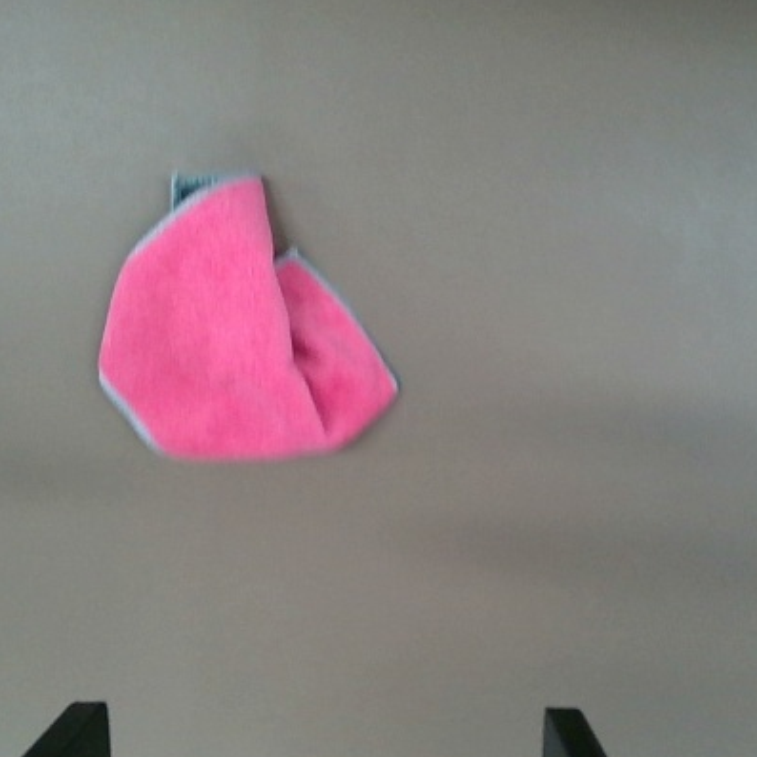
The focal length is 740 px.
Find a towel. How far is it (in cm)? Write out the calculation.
Pixel: (241, 334)
Endpoints: (147, 233), (300, 455)
Apparent size = sqrt((300 - 147)^2 + (455 - 233)^2) = 270 px
Actual size: about 17.1 cm
Depth = focal length * actual size / apparent size = 740 * 17.1 / 270 = 46.9 cm
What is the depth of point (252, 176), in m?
0.459
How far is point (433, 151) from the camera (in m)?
0.465
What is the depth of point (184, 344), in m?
0.481
